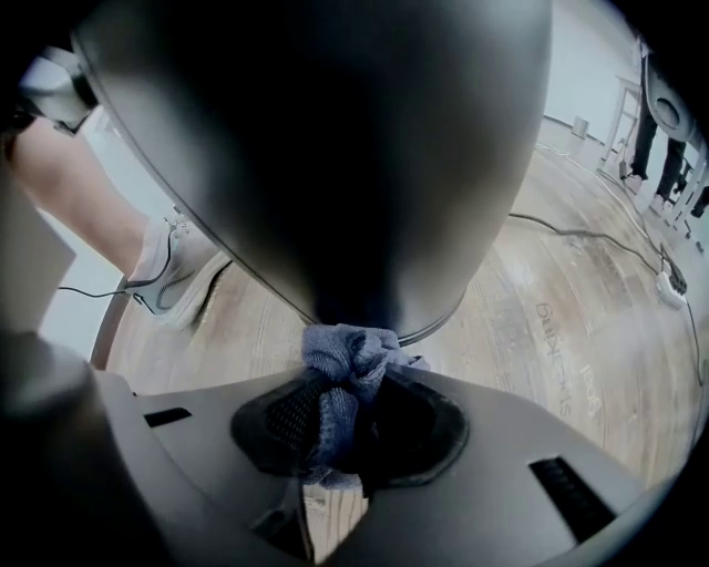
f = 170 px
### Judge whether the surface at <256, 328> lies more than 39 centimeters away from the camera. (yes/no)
No.

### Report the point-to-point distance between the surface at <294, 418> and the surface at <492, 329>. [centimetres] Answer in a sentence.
The 3D distance between the surface at <294, 418> and the surface at <492, 329> comes to 17.4 centimeters.

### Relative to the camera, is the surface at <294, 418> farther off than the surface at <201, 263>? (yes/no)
No.

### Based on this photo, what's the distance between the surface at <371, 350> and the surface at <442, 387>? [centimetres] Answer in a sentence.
The straight-line distance between the surface at <371, 350> and the surface at <442, 387> is 4.7 centimeters.

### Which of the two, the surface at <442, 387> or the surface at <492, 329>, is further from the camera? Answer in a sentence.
Between the surface at <442, 387> and the surface at <492, 329>, the greater distance from the camera belongs to the surface at <492, 329>.

